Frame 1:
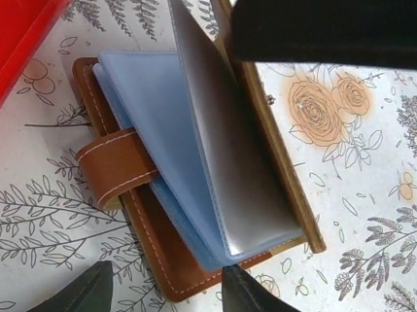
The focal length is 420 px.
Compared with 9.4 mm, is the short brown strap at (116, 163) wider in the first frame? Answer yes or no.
yes
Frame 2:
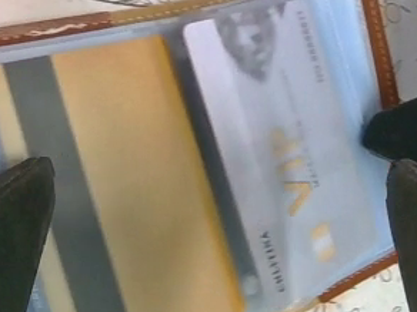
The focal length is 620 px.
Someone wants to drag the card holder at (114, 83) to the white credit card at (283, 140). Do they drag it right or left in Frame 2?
right
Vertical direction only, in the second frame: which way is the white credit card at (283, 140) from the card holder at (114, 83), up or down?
down
